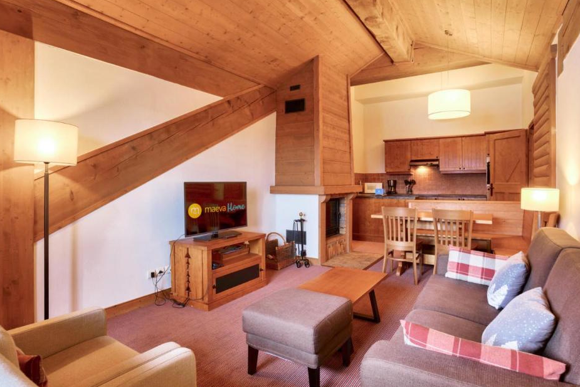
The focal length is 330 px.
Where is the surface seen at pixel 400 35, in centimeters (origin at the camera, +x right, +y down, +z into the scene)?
(170, -243, 497)

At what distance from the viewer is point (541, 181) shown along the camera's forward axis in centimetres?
412

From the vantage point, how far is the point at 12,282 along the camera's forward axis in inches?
99.3

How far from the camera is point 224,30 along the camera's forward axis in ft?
11.9

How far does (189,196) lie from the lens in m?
3.42

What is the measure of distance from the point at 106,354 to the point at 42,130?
1618mm

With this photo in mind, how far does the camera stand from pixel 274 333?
199 cm

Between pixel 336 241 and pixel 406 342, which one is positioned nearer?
pixel 406 342

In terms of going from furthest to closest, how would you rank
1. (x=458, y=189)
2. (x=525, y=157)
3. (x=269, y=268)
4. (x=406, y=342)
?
(x=458, y=189)
(x=525, y=157)
(x=269, y=268)
(x=406, y=342)

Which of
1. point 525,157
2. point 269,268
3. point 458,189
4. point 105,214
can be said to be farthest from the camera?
point 458,189

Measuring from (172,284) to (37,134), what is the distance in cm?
195

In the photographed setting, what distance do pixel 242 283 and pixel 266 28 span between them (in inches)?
118

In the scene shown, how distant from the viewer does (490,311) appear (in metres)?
2.08

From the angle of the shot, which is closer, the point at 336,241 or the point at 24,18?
the point at 24,18

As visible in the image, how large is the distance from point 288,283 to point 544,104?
369 cm

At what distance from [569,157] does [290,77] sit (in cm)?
368

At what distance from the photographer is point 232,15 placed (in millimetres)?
3469

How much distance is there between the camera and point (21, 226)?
101 inches

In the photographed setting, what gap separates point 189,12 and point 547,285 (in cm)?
355

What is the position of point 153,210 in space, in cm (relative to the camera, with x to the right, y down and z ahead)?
(-145, 18, 353)

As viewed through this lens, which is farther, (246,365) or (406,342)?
(246,365)

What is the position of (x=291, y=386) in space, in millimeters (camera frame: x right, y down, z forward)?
(9, 1206, 2081)

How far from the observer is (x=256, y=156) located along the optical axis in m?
4.95
